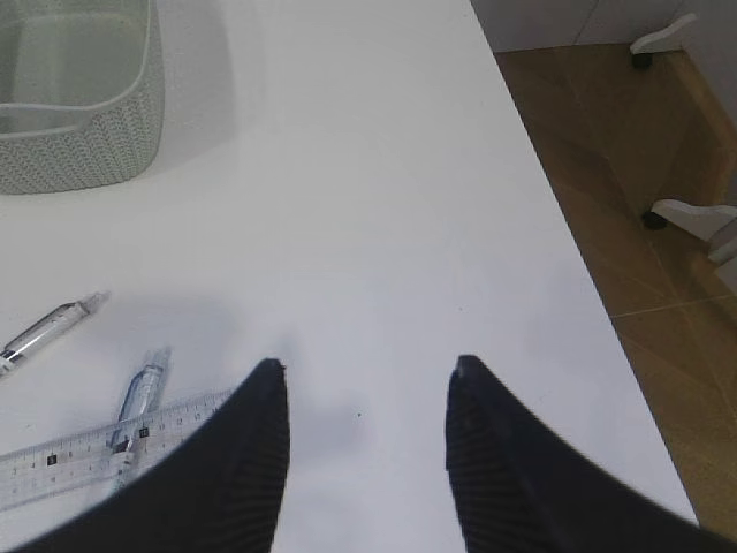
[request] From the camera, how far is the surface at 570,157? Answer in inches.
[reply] around 55.1 in
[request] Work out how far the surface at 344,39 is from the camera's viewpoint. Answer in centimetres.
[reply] around 50.5 cm
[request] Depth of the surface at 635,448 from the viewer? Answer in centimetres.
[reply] around 36.1 cm
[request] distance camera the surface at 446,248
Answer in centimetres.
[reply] around 41.5 cm
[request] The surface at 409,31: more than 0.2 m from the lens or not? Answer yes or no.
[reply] yes
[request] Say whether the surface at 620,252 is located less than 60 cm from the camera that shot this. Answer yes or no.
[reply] no
